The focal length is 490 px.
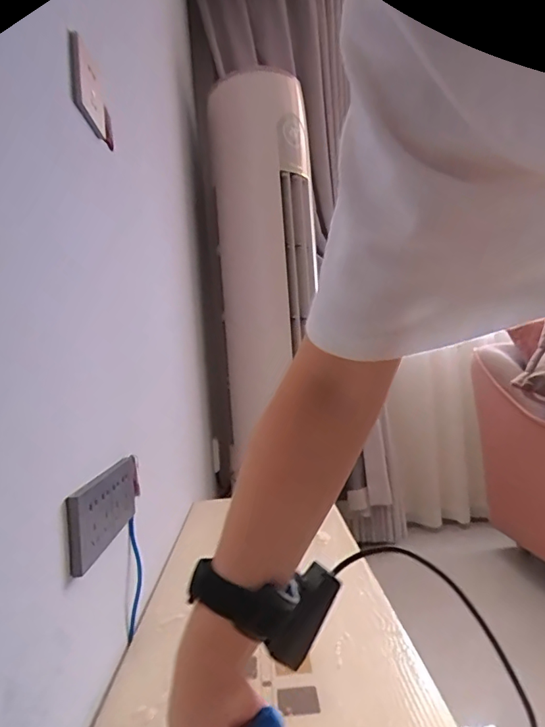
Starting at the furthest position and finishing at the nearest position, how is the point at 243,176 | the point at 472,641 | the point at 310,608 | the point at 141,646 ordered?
the point at 243,176
the point at 472,641
the point at 141,646
the point at 310,608

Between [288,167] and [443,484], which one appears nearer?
[288,167]

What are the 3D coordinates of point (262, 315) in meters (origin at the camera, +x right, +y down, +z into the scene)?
(-0.035, -0.162, 1.670)

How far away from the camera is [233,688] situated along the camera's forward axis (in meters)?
0.32

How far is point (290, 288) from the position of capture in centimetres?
170.0

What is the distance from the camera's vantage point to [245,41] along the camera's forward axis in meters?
1.96

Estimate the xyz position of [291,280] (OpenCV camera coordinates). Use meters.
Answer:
(0.067, -0.289, 1.703)

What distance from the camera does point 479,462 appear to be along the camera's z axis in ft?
7.17

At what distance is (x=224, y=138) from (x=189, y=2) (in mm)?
774

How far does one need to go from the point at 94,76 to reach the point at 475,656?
56.54 inches

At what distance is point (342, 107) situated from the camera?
205.9 centimetres

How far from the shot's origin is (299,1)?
1988mm

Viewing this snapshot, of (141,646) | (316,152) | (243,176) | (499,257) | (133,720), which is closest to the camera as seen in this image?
(499,257)

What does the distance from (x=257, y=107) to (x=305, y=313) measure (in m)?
0.78

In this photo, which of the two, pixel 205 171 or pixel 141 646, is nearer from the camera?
pixel 141 646

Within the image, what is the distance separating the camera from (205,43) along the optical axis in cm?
209.7

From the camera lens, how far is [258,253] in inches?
64.02

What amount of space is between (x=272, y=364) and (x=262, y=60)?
1.26 metres

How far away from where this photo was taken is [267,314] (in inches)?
65.98

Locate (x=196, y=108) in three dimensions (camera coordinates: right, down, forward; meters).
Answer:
(-0.326, -1.095, 2.107)

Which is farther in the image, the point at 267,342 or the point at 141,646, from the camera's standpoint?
the point at 267,342

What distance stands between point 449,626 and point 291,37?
2169mm

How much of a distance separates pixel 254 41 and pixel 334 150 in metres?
0.52
